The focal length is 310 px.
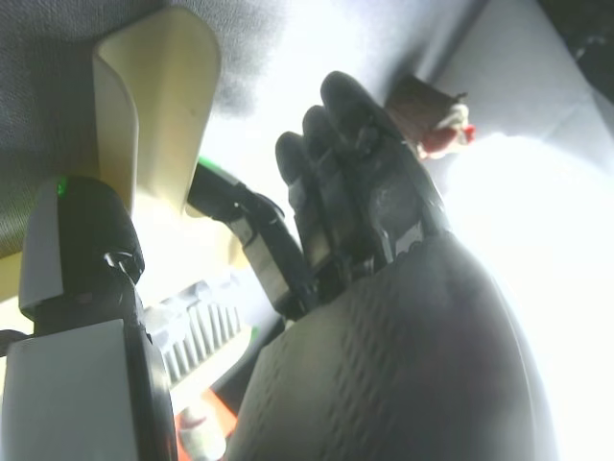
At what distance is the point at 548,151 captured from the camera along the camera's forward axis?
315mm

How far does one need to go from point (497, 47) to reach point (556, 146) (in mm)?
114

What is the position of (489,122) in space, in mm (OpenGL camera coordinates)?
(172, 131, -336)

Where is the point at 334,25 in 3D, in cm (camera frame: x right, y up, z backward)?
(0.3, 11.5, -16.5)

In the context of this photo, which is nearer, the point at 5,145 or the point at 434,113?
the point at 5,145

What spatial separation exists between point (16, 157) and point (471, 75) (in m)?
0.374

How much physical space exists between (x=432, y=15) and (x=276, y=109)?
157mm

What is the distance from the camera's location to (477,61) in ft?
1.062

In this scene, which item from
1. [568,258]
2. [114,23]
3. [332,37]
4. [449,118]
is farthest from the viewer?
[568,258]

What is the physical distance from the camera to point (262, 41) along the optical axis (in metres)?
0.138

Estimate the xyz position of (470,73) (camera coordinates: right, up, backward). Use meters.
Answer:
(0.150, 0.181, -0.331)

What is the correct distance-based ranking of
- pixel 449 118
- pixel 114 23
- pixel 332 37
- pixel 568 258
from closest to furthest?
pixel 114 23, pixel 332 37, pixel 449 118, pixel 568 258

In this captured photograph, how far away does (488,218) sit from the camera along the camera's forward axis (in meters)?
0.401

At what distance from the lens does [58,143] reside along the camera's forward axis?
10.3 cm

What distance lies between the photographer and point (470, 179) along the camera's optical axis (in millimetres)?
386

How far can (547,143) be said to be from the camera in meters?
0.312

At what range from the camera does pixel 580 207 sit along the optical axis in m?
0.324

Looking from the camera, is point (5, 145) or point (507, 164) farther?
point (507, 164)

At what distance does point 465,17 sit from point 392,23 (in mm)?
135

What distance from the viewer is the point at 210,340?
309 millimetres

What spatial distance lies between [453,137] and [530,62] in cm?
11.4

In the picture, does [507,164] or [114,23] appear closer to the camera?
[114,23]

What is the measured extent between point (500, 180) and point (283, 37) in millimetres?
308
